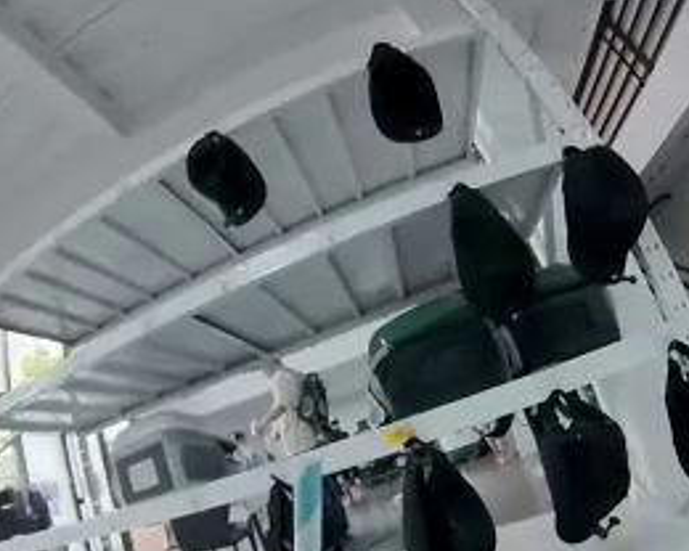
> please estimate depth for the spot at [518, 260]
Roughly 68.4 cm from the viewpoint.
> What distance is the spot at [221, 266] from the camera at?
The spot at [221, 266] sits about 160.5 cm away.
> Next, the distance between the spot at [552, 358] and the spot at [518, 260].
It's about 32.4 cm.
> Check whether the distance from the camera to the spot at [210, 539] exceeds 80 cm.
yes
